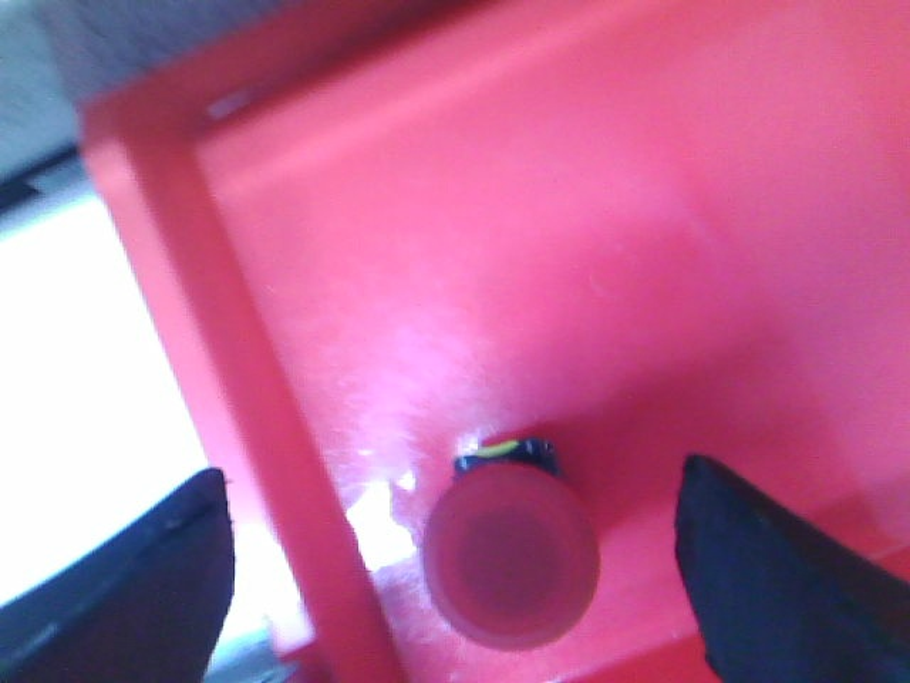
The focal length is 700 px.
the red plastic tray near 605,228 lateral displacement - 4.6 centimetres to the right
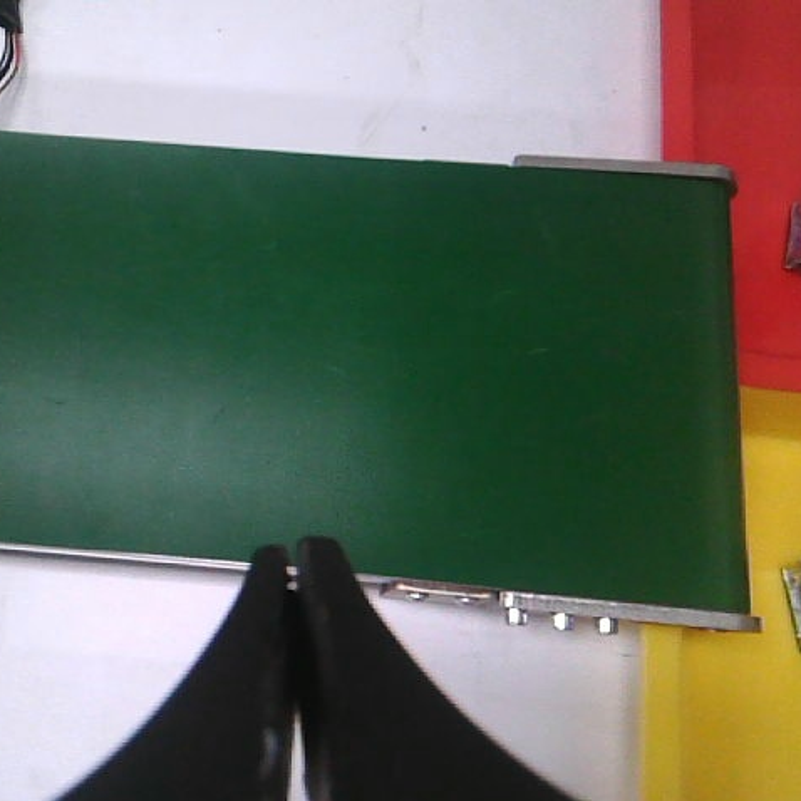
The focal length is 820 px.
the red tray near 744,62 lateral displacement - 20.4 centimetres to the right
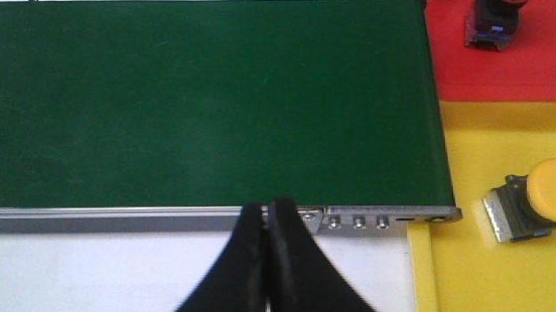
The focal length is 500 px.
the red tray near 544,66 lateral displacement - 21.9 centimetres to the right
